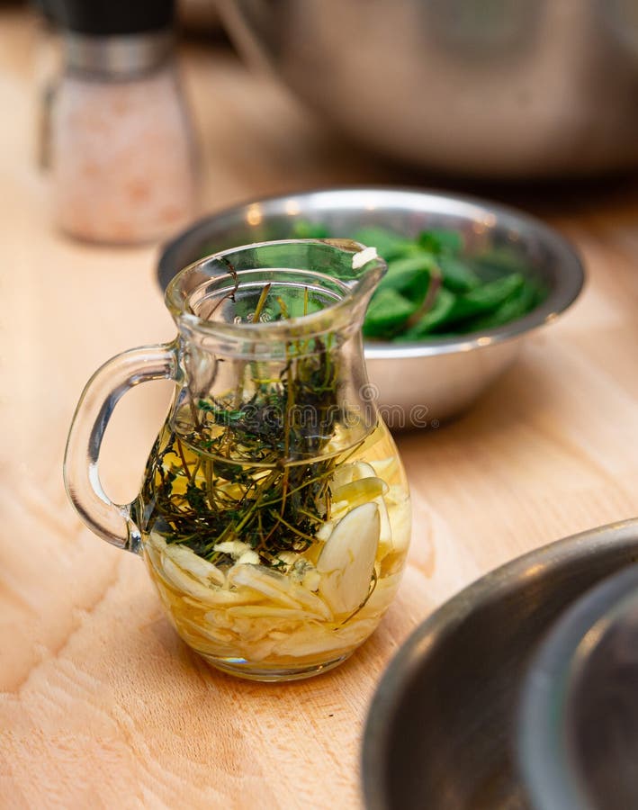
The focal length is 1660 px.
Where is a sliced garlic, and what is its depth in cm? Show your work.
Pixel: (350, 559)
Edges: (335, 612), (366, 503)
Size in pixels = sqrt((366 - 335)^2 + (612 - 503)^2) = 113 px
True size: about 2.7 cm
Distance from the camera = focal length * true size / size in pixels = 1660 * 2.7 / 113 = 39.7 cm
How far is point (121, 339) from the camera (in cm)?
61.9
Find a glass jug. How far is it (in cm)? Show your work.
Pixel: (259, 460)
Edges: (252, 247), (266, 679)
Size in pixels = sqrt((266 - 252)^2 + (679 - 247)^2) = 432 px
True size: about 10.5 cm
Distance from the camera = focal length * true size / size in pixels = 1660 * 10.5 / 432 = 40.3 cm
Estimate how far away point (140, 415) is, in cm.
56.5
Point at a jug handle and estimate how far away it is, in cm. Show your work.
Pixel: (94, 433)
Edges: (89, 526), (129, 350)
Size in pixels = sqrt((129 - 89)^2 + (526 - 350)^2) = 180 px
True size: about 4.6 cm
Distance from the camera = focal length * true size / size in pixels = 1660 * 4.6 / 180 = 42.4 cm
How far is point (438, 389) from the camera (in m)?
0.52
